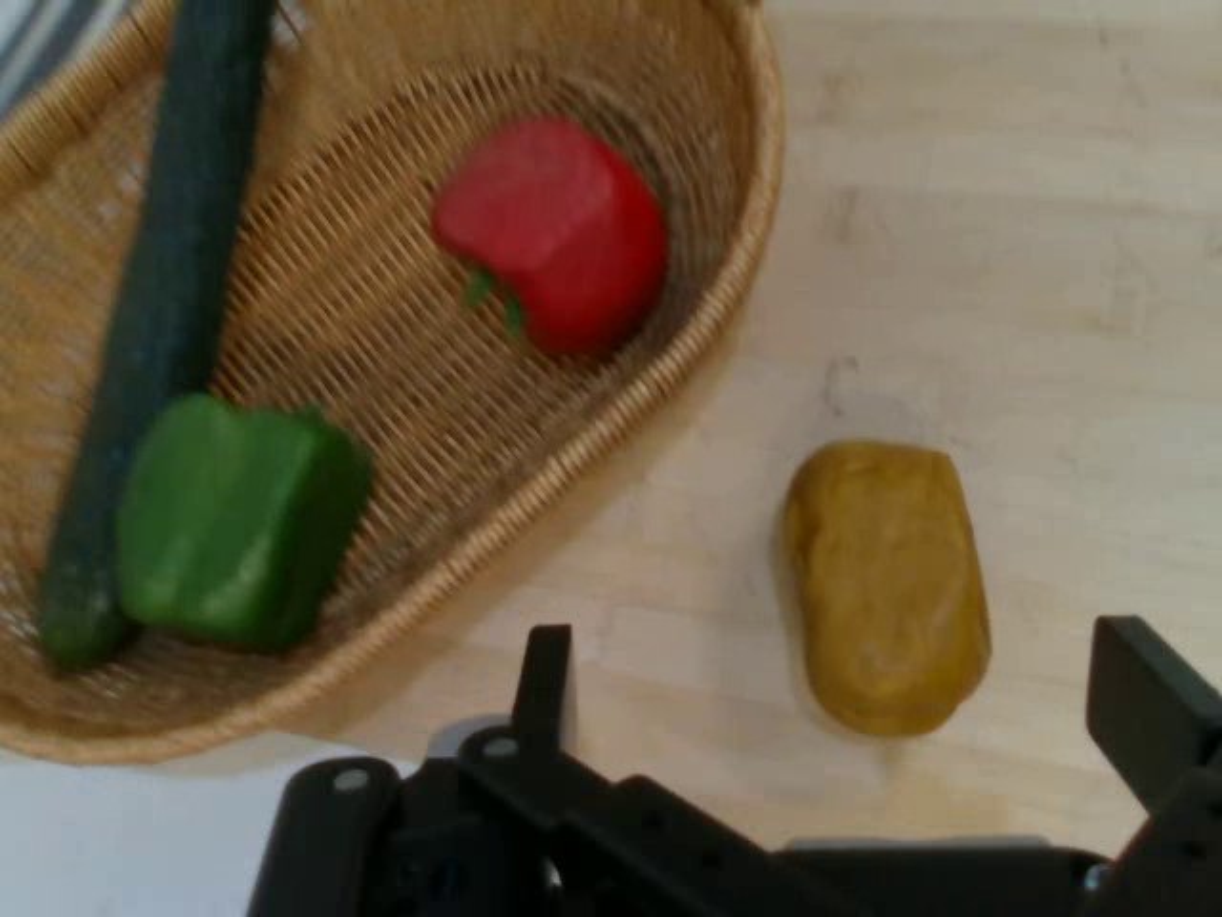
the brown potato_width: 0.054m
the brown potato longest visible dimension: 0.090m
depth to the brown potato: 0.334m
